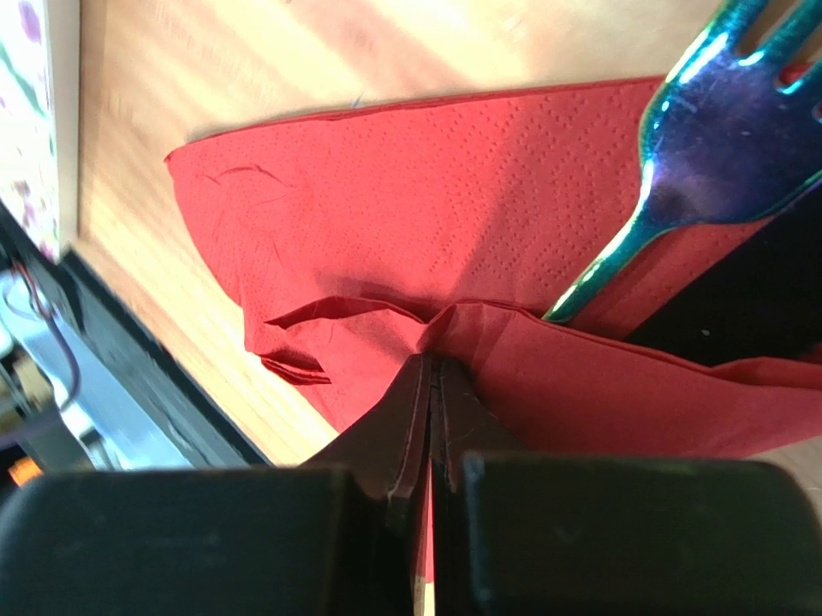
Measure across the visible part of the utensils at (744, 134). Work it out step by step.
Physical span ≈ 2.5 cm
Opposite edges: (682, 57), (795, 197)
Span in pixels = √((795 - 682)² + (197 - 57)²) = 180 px
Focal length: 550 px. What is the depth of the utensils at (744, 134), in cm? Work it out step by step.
Depth = focal length × physical span / span in pixels = 550 × 2.5 / 180 = 7.6 cm
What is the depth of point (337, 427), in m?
0.21
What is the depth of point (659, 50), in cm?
7.8
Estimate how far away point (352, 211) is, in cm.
13.9
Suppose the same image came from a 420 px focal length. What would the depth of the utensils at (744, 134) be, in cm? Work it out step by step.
Depth = focal length × physical span / span in pixels = 420 × 2.5 / 180 = 5.8 cm
